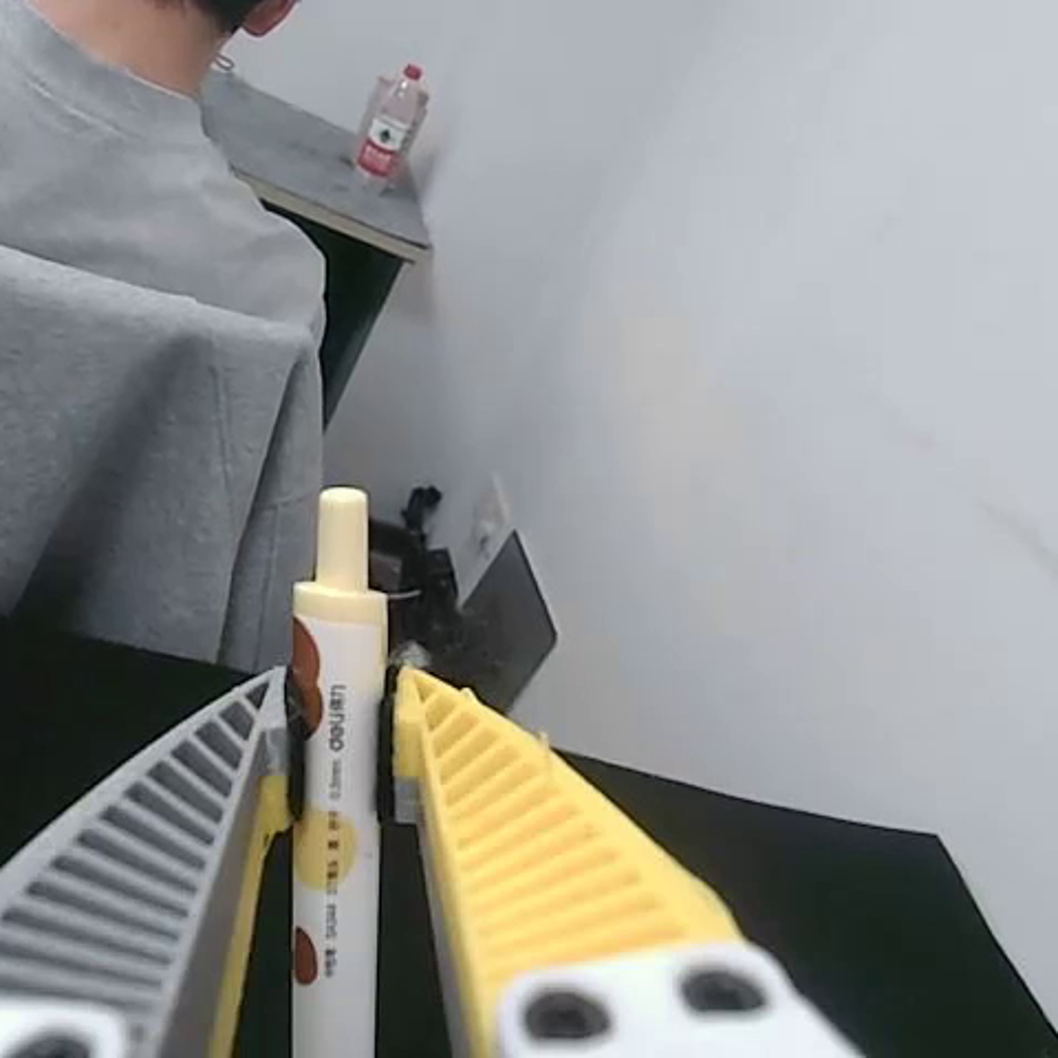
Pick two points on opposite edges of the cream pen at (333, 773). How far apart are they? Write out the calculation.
True span ≈ 1.0 cm
Edge pixels: (306, 773), (378, 774)
Span in pixels = √((378 − 306)² + (774 − 773)²) = 72 px
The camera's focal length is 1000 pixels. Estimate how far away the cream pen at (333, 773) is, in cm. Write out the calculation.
Distance = focal length × true span / span in pixels = 1000 × 1.0 / 72 = 13.9 cm
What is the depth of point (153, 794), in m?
0.10
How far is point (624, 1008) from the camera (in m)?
0.07
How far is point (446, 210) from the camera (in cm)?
197.1
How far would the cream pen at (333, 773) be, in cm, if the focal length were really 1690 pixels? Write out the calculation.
Distance = focal length × true span / span in pixels = 1690 × 1.0 / 72 = 23.5 cm
